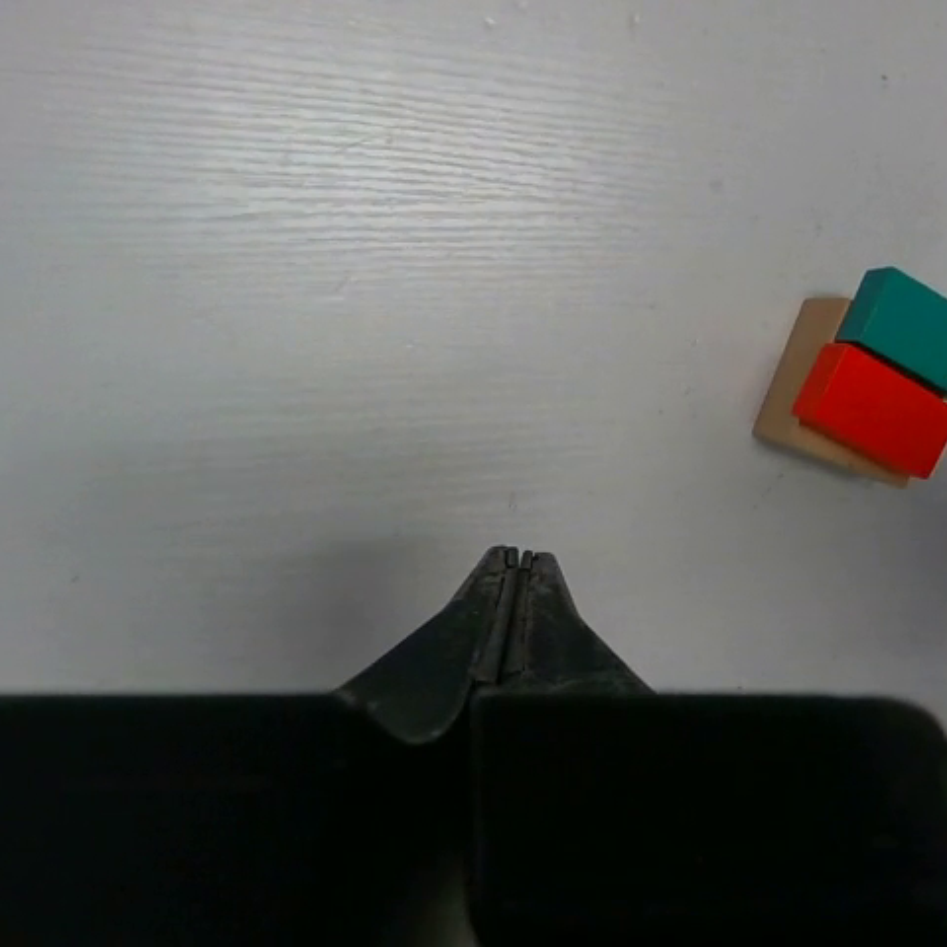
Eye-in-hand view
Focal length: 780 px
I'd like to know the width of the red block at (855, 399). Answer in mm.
26

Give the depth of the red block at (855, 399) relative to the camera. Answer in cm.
23.5

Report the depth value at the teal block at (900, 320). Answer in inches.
9.2

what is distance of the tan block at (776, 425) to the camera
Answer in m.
0.257

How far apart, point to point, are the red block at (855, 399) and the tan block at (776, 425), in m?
0.029

